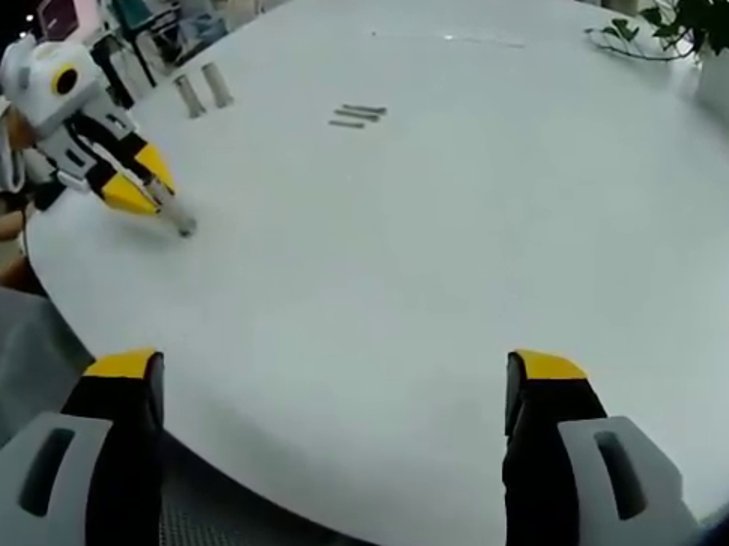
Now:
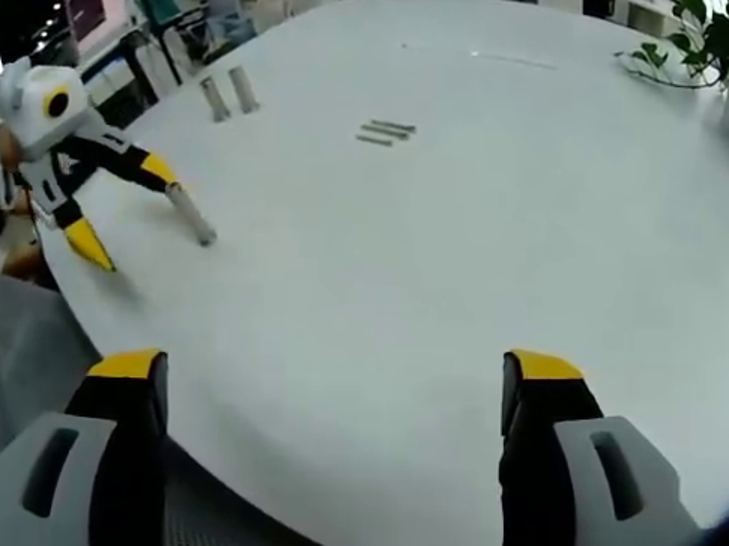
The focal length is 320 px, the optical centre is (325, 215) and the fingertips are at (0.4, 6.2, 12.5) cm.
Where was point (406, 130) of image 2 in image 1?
[377, 112]
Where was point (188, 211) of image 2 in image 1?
[168, 204]
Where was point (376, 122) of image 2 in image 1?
[348, 107]
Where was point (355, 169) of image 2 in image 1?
[330, 156]
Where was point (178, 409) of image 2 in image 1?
[172, 405]
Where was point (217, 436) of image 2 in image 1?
[213, 428]
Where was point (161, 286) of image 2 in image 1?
[144, 281]
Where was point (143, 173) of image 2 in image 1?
[135, 164]
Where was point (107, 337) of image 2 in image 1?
[96, 337]
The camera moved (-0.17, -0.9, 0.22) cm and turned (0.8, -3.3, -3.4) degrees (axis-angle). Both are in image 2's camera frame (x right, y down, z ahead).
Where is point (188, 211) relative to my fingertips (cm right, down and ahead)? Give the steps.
In image 1: (168, 204)
Lens distortion: too large to triangulate
Depth by eye ≈ 23.1 cm
Right of the camera ≈ -10.6 cm
Down from the camera ≈ -0.3 cm
Offset = (right, down, depth) − fingertips = (-10.6, -0.3, 23.1) − (0.4, 6.2, 12.5) = (-11.0, -6.5, 10.6) cm
Between the fingers? no
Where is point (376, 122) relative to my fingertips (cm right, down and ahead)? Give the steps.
In image 1: (348, 107)
Lens distortion: small
With the camera's turn undone = (348, 107) rotated by (-0.8, 3.3, 3.4) degrees = (373, 113)
Disparity in y = 113 − 122 = -9 px, too small to triangulate
Depth by eye ≈ 32.4 cm
Right of the camera ≈ 5.4 cm
Down from the camera ≈ -9.8 cm
Offset = (right, down, depth) − fingertips = (5.4, -9.8, 32.4) − (0.4, 6.2, 12.5) = (5.0, -16.0, 19.9) cm
Between the fingers? no
